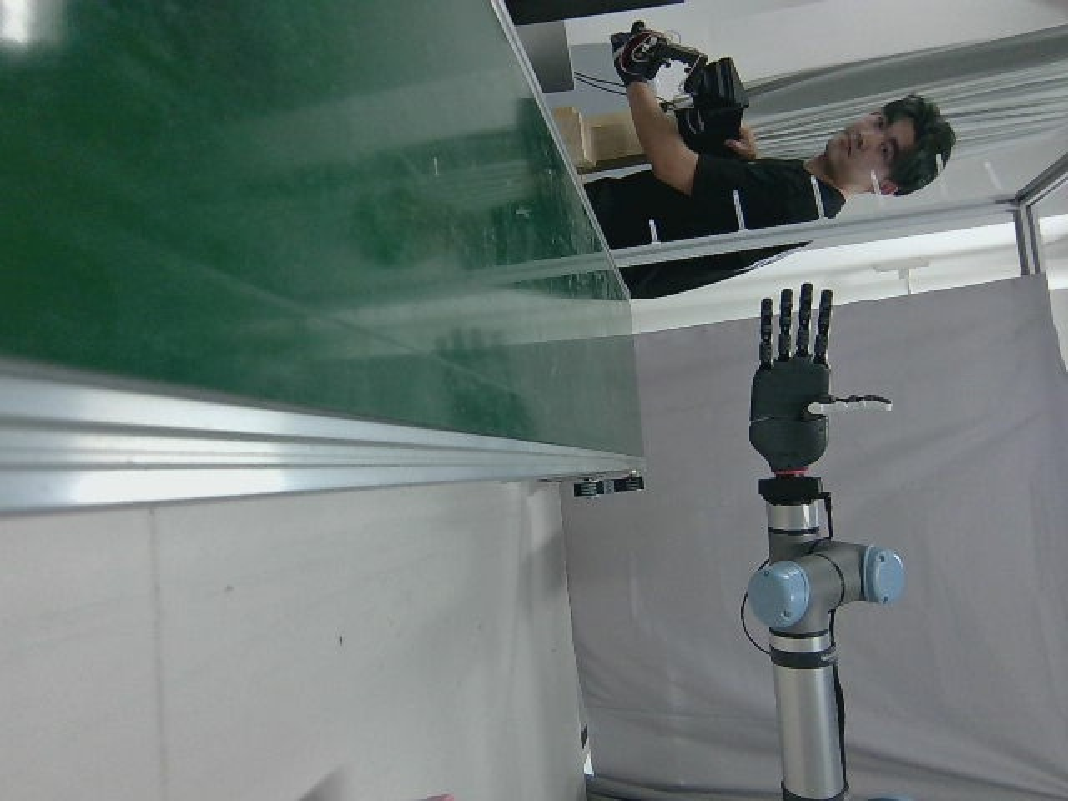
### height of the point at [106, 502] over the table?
0.000 m

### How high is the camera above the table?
0.086 m

